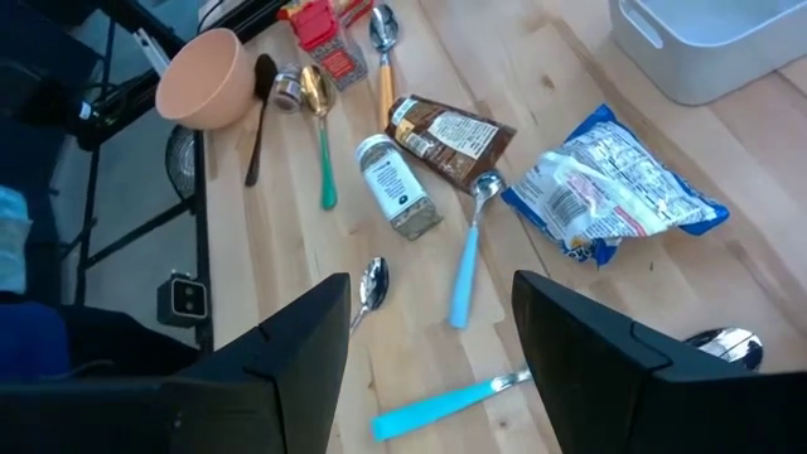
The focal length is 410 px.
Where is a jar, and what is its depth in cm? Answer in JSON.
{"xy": [407, 207], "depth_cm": 37.4}
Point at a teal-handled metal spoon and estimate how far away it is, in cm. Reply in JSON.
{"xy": [318, 92], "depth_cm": 51.8}
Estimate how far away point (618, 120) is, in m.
0.364
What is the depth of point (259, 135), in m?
0.564
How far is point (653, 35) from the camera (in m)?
0.315
